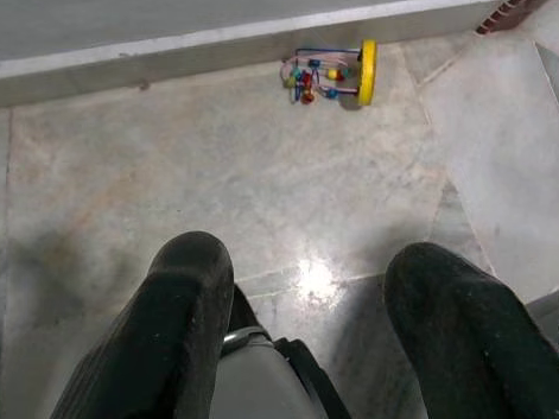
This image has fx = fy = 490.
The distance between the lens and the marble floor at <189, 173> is 650 mm.
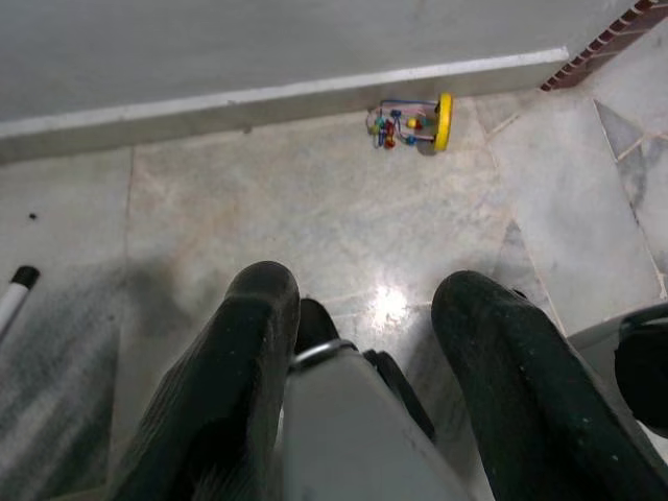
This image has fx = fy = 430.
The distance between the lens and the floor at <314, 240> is 652 mm.
